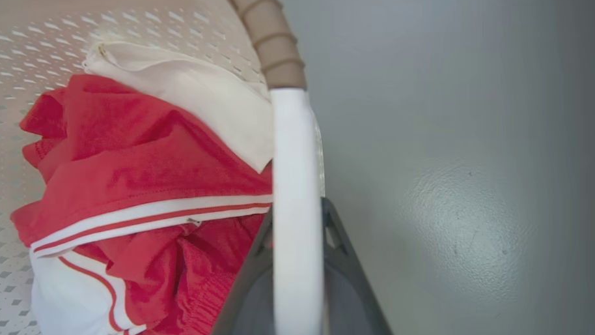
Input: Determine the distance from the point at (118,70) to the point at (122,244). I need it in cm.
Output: Roughly 10.0 centimetres.
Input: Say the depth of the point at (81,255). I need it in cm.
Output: About 17.9 centimetres from the camera.
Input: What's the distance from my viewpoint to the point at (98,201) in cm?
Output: The depth is 15.9 centimetres.
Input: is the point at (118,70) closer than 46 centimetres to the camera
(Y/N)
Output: Y
